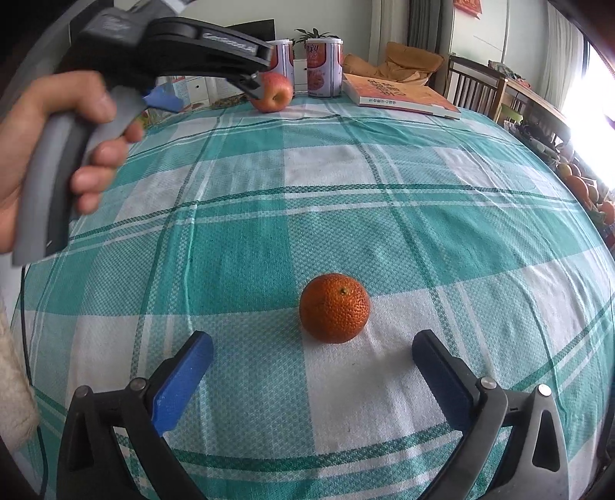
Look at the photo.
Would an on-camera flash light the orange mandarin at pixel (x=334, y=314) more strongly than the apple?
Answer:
yes
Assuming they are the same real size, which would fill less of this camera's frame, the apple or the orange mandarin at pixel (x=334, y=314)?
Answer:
the apple
